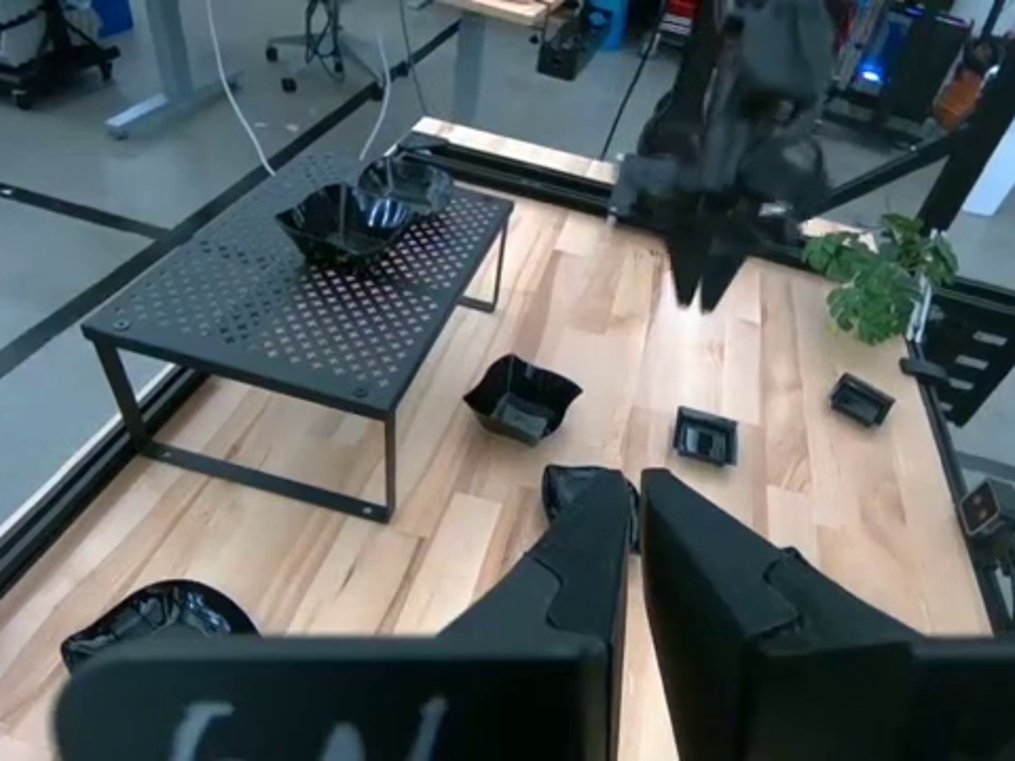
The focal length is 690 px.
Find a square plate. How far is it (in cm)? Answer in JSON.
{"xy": [707, 440], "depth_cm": 66.3}
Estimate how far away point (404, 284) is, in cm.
54.2
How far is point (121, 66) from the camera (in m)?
2.837
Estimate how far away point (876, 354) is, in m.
0.846
